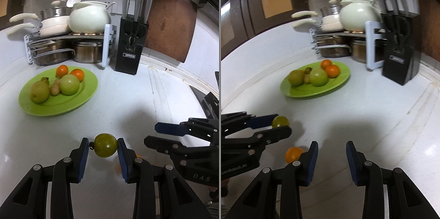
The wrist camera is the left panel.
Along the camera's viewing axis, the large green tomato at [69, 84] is 0.212 metres out.
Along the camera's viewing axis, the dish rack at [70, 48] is 0.346 metres out.
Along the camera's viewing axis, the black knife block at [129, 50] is 0.306 metres out.
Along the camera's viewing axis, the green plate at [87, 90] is 0.235 metres out.
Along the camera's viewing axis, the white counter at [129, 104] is 0.241 metres out.
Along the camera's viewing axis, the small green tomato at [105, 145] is 0.103 metres out.
